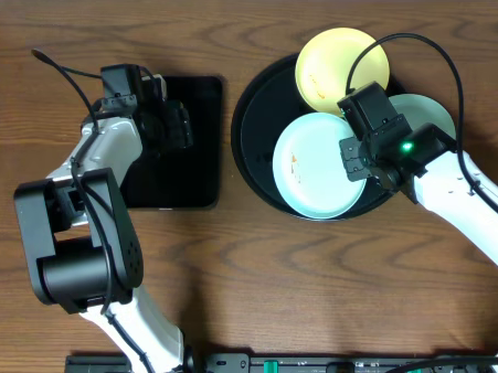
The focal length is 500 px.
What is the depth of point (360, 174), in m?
0.746
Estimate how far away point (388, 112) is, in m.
0.615
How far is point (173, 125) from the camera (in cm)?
85.9
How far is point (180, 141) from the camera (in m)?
0.861
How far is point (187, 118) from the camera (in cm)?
88.4
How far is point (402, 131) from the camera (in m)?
0.620
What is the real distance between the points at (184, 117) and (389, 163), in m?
0.443
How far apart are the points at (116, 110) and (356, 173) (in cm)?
34.9
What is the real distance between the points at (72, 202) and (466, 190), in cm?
40.3
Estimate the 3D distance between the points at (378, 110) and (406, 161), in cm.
8.7
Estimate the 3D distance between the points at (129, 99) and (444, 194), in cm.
47.5
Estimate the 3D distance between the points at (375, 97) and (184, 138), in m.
0.394
